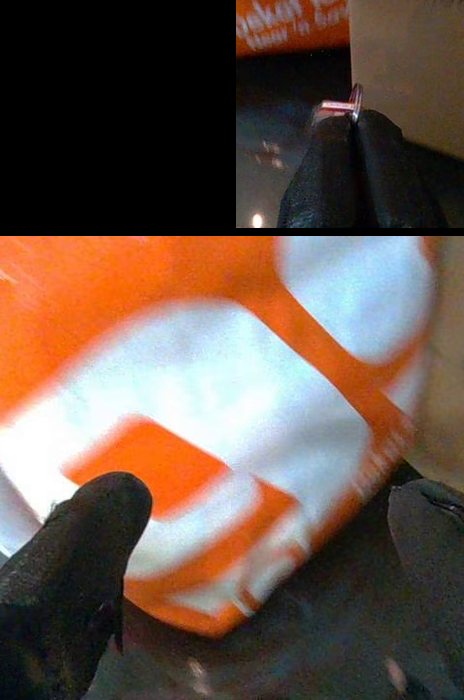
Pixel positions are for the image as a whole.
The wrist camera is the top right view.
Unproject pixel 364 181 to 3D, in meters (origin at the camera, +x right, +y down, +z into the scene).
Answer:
(0.003, 0.015, 0.069)

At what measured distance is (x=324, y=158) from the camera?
0.068 meters

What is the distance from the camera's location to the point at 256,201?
0.218m

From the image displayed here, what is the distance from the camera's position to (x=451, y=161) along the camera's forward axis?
0.219 meters

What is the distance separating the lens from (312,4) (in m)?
0.194

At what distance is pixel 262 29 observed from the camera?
0.700ft

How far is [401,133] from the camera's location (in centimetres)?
8.5

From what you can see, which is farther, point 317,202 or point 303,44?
point 303,44

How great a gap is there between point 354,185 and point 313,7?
0.158 meters

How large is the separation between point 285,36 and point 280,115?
6.9cm

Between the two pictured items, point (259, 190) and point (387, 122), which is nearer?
point (387, 122)

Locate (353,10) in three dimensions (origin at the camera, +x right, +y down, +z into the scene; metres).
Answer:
(0.001, -0.044, 0.125)

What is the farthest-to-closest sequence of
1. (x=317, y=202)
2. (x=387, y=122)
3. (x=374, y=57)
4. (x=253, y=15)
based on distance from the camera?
(x=253, y=15), (x=374, y=57), (x=387, y=122), (x=317, y=202)

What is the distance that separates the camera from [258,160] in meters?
0.234

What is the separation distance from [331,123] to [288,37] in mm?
154

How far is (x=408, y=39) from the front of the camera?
0.417 feet

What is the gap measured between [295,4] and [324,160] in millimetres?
155
